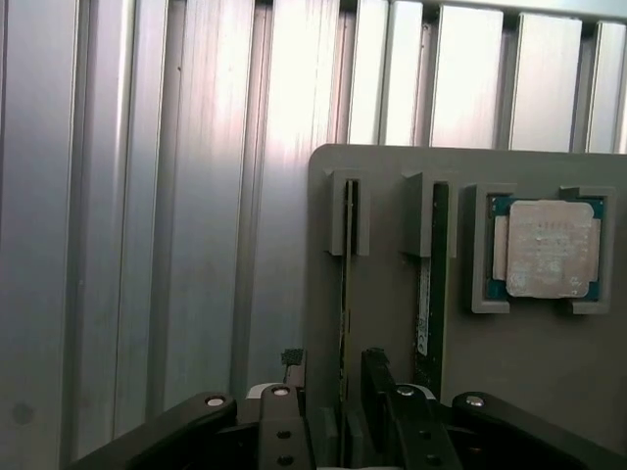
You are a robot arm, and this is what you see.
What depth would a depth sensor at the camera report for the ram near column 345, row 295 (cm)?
16.4
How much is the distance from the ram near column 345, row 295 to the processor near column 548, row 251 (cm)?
9.2
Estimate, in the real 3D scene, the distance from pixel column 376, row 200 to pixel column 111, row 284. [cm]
13.2
